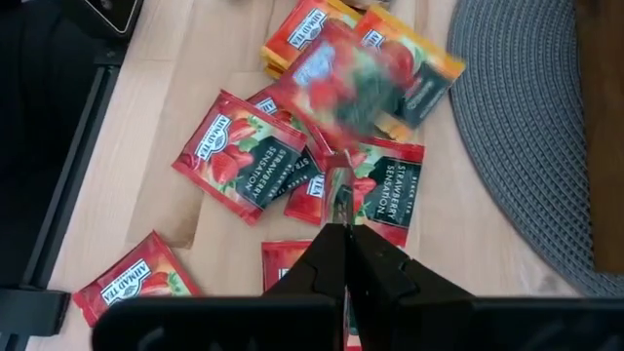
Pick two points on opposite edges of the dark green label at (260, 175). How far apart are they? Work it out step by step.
True size ≈ 4.2 cm
Edge pixels: (246, 198), (282, 142)
Size in the image = √((282 - 246)² + (198 - 142)²) = 67 px
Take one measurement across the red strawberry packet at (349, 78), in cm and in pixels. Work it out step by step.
True size ≈ 6.5 cm
Edge pixels: (309, 125), (374, 51)
Size in the image = √((374 - 309)² + (125 - 51)²) = 98 px
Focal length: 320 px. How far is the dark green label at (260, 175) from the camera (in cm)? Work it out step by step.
Distance = focal length × true size / size in the image = 320 × 4.2 / 67 = 20.1 cm
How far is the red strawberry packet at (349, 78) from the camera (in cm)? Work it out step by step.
Distance = focal length × true size / size in the image = 320 × 6.5 / 98 = 21.2 cm
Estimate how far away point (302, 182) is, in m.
0.201
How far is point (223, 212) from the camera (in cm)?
20.7
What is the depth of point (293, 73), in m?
0.207
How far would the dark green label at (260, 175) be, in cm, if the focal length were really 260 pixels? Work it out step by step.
Distance = focal length × true size / size in the image = 260 × 4.2 / 67 = 16.3 cm
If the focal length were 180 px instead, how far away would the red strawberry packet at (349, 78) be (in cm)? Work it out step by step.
Distance = focal length × true size / size in the image = 180 × 6.5 / 98 = 11.9 cm
